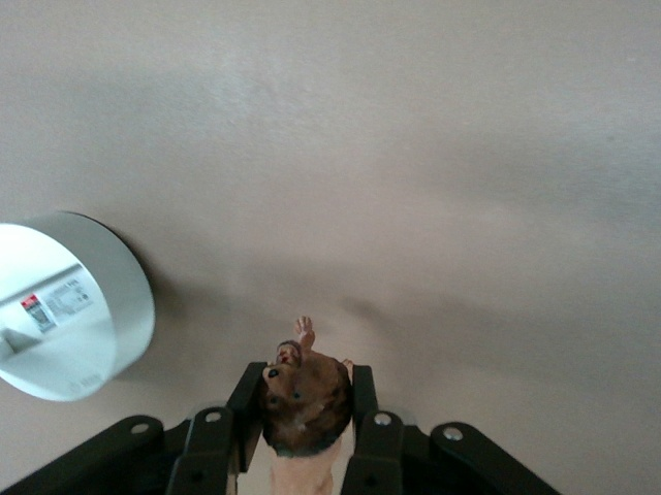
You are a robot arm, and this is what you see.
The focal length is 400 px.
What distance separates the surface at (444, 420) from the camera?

0.239 m from the camera.

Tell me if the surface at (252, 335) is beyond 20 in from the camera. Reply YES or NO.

NO

